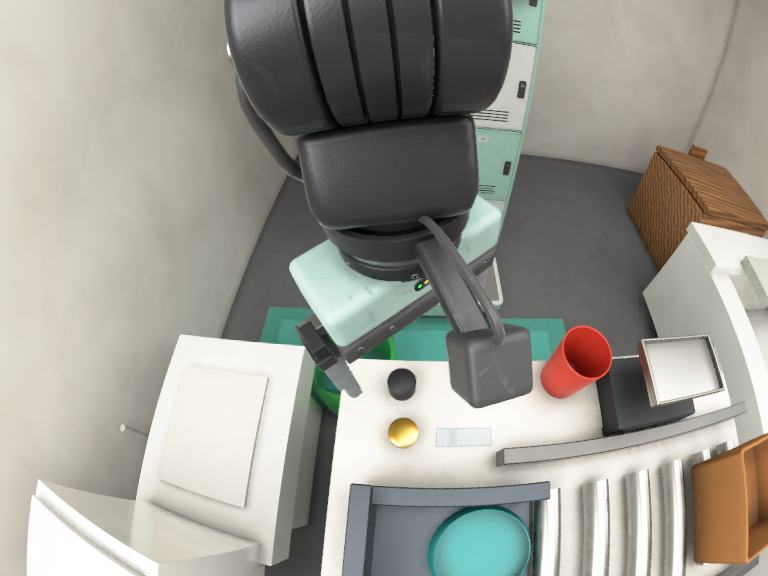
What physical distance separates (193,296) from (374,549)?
128.0 cm

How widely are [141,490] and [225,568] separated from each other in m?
0.419

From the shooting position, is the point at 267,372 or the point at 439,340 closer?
the point at 267,372

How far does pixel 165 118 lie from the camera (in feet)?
3.046

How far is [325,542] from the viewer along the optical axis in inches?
11.64

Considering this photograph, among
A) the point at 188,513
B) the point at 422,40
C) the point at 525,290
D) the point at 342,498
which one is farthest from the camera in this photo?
the point at 525,290

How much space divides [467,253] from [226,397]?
788mm

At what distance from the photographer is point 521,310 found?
1.441m

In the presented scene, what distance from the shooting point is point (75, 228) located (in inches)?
24.24

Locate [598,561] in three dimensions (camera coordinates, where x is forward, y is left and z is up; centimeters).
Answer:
(21.9, -24.7, -31.5)

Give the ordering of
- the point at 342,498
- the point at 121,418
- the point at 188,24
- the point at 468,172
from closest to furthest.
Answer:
the point at 468,172
the point at 342,498
the point at 121,418
the point at 188,24

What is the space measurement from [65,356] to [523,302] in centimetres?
179.6

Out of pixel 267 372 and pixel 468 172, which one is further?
pixel 267 372

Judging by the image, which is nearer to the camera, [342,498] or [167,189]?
[342,498]

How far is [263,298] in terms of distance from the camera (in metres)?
1.578

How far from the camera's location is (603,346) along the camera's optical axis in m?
0.332

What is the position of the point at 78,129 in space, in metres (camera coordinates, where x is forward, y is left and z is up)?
(0.554, 0.875, 0.454)

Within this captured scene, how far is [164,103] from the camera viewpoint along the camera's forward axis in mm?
901

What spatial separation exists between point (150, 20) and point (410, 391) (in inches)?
56.85

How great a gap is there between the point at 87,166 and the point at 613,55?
2.846 m

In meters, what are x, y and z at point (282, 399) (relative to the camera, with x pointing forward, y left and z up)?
(0.746, 0.251, -0.276)

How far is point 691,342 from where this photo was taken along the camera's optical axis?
0.291 metres

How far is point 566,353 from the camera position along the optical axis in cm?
39.2
